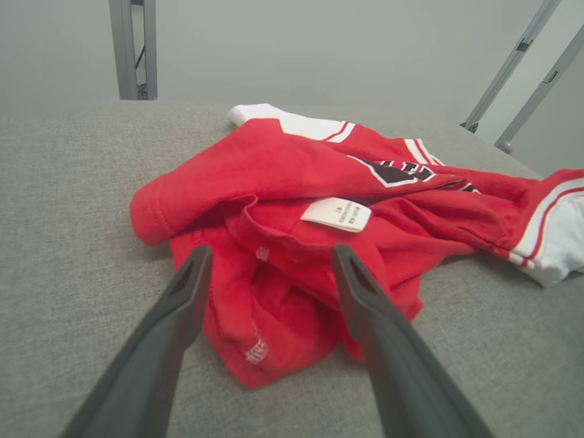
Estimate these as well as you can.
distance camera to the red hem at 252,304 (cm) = 13.5
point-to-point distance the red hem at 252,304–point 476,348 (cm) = 14.2
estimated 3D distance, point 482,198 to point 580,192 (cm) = 11.9
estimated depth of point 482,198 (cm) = 23.6
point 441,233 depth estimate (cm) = 21.1
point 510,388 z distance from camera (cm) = 17.5
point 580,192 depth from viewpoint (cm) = 27.2
